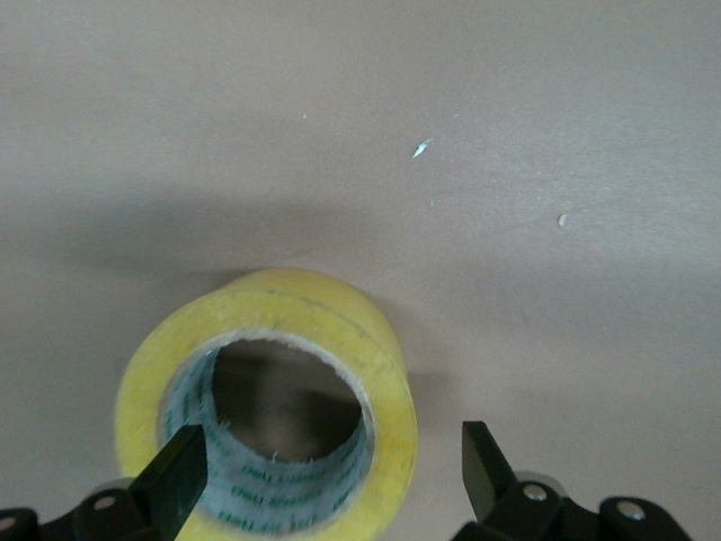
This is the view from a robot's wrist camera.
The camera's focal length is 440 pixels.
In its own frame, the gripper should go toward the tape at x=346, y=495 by zero centimetres to the right and two centimetres down.
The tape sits sixteen centimetres from the camera.
